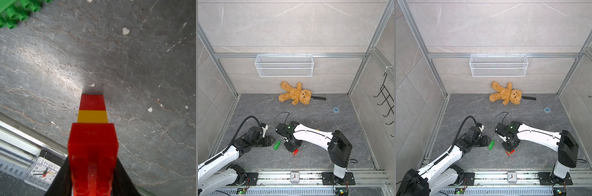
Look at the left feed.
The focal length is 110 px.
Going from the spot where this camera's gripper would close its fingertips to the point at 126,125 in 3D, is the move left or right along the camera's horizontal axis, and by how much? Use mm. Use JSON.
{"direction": "right", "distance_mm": 51}

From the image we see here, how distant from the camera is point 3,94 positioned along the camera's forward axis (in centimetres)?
15.1

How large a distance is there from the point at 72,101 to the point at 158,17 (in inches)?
5.52

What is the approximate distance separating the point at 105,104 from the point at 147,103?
0.06 metres

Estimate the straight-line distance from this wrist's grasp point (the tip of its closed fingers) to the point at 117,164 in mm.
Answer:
23

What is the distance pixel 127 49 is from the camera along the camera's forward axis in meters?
0.13

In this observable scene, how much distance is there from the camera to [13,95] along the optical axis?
153mm

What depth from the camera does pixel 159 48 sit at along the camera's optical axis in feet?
0.45

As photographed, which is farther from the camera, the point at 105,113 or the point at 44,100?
the point at 44,100

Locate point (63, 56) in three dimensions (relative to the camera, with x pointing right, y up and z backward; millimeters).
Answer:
(-43, 48, -133)

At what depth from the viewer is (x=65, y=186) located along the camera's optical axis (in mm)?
66

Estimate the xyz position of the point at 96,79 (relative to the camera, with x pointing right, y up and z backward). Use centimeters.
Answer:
(-0.3, 2.3, -14.9)

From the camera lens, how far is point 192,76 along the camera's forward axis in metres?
0.15

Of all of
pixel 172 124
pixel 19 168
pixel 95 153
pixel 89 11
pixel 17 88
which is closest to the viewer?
pixel 95 153

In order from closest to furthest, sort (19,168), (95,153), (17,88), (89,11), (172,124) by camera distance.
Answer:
(95,153) → (89,11) → (17,88) → (172,124) → (19,168)

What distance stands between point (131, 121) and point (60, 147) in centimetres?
13.8

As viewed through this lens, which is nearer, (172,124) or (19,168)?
(172,124)

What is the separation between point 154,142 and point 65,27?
22.3cm

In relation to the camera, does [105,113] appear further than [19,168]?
No

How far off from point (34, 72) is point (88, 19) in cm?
8.9

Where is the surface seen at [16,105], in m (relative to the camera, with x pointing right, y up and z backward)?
(-0.123, -0.011, -0.161)

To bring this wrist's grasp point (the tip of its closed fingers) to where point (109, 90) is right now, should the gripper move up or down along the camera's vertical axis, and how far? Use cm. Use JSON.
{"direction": "up", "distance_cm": 6.0}

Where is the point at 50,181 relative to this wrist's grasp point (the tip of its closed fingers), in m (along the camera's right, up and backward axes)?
(-0.089, -0.102, -0.116)

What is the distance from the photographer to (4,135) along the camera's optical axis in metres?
0.19

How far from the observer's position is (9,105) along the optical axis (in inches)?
6.30

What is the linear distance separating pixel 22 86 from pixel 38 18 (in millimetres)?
82

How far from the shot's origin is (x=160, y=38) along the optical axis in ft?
0.43
